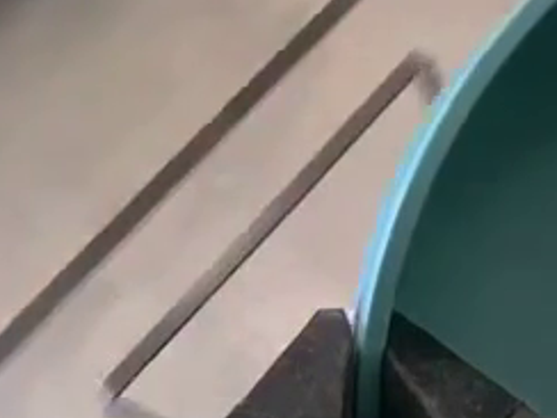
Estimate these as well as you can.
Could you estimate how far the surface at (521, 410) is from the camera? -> 0.07 metres
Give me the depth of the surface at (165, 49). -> 2.26 metres
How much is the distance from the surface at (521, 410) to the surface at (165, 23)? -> 2.37 metres
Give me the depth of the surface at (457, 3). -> 1.88 metres
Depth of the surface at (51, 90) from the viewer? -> 2.38 metres
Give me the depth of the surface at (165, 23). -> 2.33 metres
